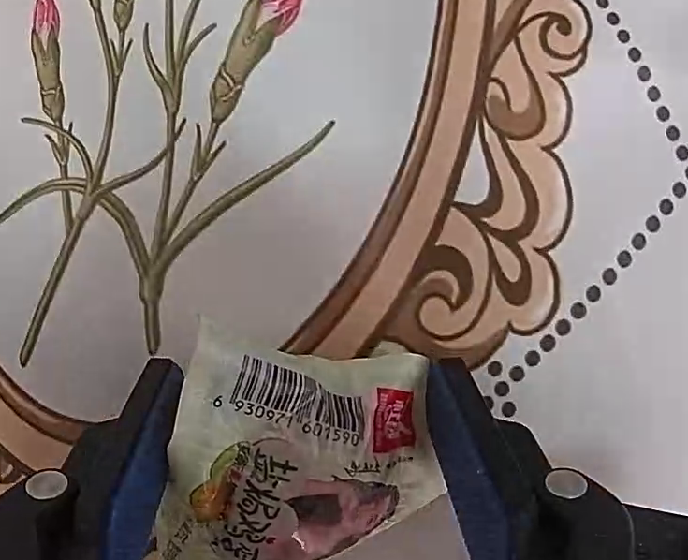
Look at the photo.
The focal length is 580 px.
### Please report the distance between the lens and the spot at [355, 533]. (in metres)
around 0.108m

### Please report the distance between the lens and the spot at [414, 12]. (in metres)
around 0.115m

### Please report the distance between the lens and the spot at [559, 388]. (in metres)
around 0.109m

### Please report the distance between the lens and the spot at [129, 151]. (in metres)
around 0.122m

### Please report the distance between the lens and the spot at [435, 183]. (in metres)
around 0.115m

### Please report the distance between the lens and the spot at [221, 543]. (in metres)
around 0.105m

